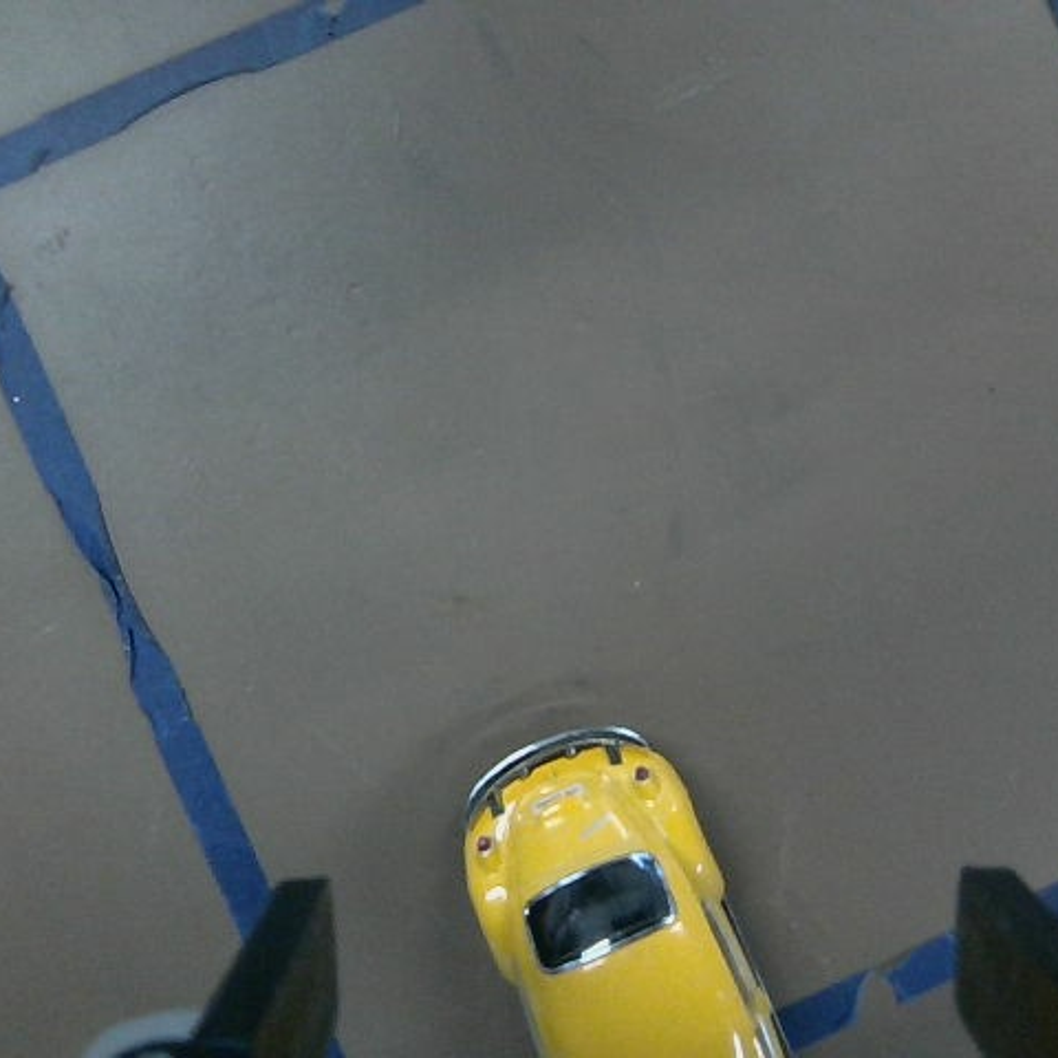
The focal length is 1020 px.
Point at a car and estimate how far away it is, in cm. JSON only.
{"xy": [594, 880], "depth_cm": 19.0}
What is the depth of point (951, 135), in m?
0.220
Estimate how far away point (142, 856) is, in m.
0.219
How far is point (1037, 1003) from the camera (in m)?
0.121
